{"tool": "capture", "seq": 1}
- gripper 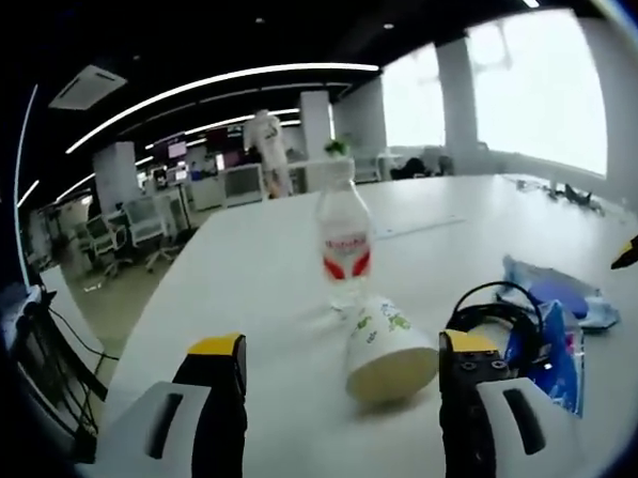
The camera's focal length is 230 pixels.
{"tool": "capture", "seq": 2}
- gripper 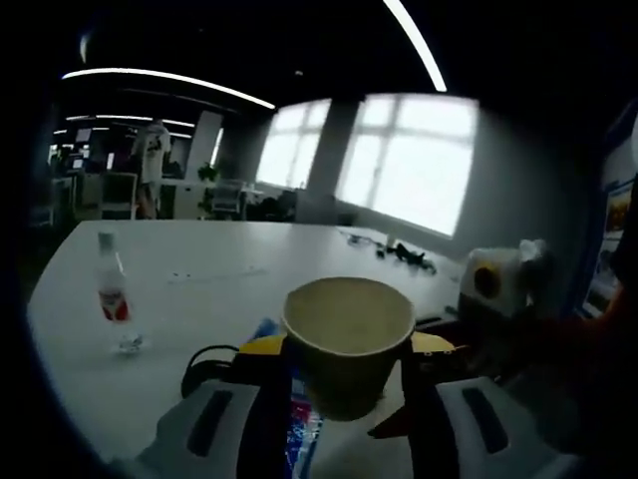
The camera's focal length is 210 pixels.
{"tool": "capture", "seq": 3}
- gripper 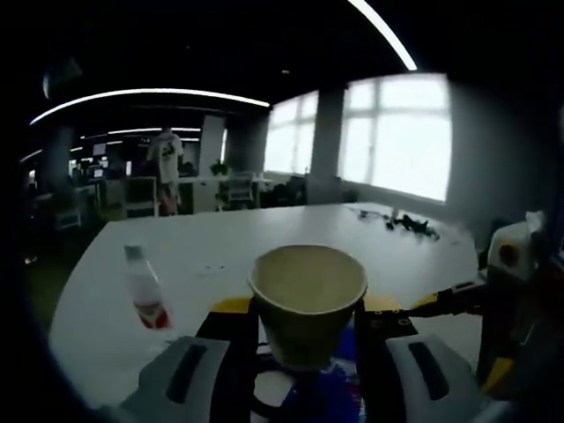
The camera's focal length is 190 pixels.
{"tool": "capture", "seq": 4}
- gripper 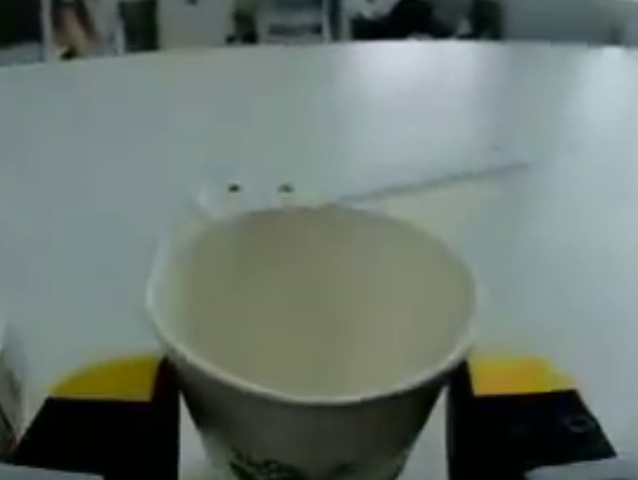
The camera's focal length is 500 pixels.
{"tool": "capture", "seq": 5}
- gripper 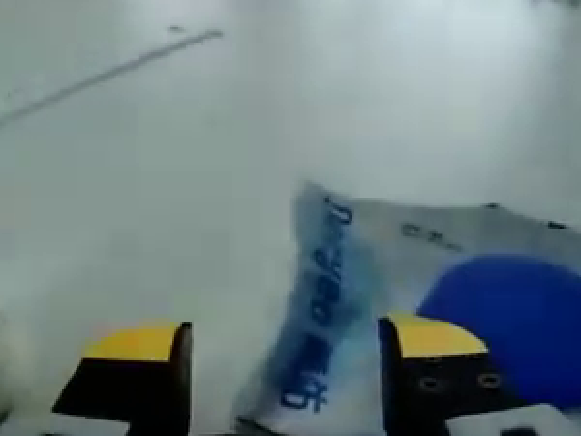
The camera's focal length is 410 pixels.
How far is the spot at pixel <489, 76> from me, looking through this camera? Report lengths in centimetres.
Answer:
33 centimeters
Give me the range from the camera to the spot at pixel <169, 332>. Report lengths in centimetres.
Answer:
10 centimeters
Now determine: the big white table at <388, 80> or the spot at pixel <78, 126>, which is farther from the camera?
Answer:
the big white table at <388, 80>
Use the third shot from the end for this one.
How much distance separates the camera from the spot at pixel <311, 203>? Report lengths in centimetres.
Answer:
152 centimeters
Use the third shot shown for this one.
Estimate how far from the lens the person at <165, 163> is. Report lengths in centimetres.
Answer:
186 centimeters
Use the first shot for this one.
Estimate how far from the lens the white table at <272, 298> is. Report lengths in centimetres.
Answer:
31 centimeters
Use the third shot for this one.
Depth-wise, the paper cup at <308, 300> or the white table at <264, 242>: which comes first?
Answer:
the paper cup
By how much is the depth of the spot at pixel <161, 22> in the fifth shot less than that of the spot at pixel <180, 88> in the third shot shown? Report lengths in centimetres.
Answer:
203 centimeters
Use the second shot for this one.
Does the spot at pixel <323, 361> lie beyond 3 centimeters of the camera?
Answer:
yes
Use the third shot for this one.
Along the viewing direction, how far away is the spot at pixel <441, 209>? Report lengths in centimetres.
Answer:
178 centimeters
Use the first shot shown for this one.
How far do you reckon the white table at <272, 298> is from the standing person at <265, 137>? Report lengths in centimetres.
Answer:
240 centimeters
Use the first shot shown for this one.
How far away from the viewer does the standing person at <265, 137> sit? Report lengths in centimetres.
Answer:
231 centimeters
